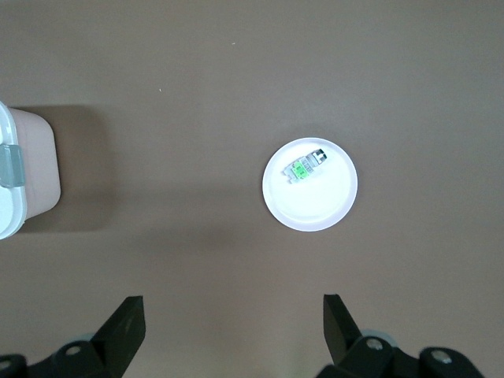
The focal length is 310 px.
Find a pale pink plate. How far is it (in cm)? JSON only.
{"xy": [315, 205], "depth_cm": 61.1}
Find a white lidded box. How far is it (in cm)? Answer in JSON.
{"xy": [24, 169], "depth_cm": 48.2}
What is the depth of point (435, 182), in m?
0.601
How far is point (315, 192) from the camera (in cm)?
60.8
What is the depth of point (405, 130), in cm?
58.9
